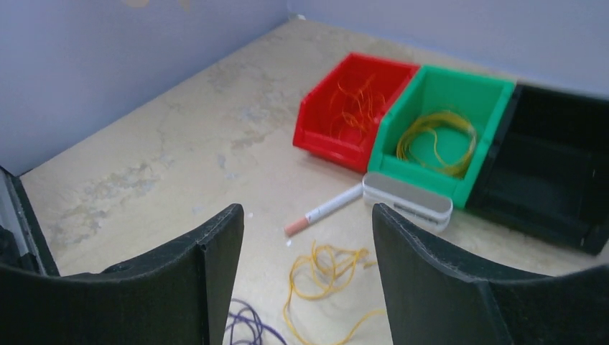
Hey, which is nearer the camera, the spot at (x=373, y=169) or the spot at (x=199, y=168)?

the spot at (x=373, y=169)

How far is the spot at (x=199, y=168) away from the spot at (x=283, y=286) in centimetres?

24.9 cm

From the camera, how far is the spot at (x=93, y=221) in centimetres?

45.7 cm

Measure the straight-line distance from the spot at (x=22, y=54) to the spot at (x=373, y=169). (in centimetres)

61.4 cm

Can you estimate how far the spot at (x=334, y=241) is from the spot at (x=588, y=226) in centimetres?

25.0 cm

